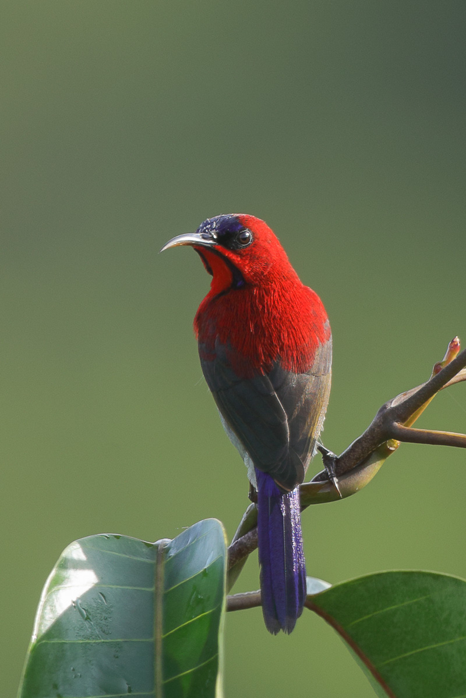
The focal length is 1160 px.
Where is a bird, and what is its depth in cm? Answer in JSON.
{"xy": [265, 384], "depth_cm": 27.7}
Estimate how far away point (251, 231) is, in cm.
29.7
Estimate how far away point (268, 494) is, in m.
0.259
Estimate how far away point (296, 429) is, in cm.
27.5
